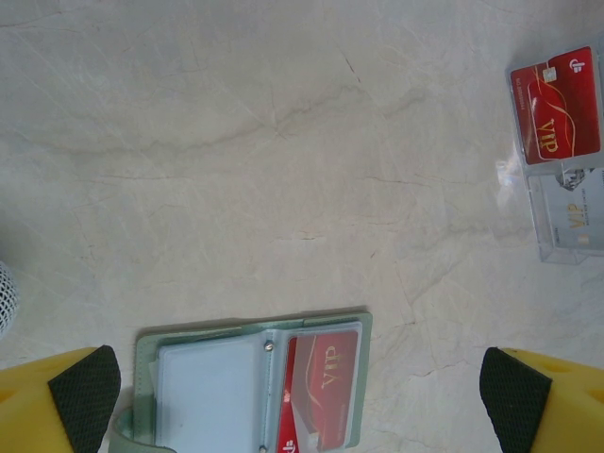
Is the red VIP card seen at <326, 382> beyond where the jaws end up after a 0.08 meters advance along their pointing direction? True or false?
True.
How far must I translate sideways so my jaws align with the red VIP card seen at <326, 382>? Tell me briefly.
About 0.019 meters to the right, I think.
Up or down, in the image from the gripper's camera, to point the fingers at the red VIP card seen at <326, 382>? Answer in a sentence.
It's down.
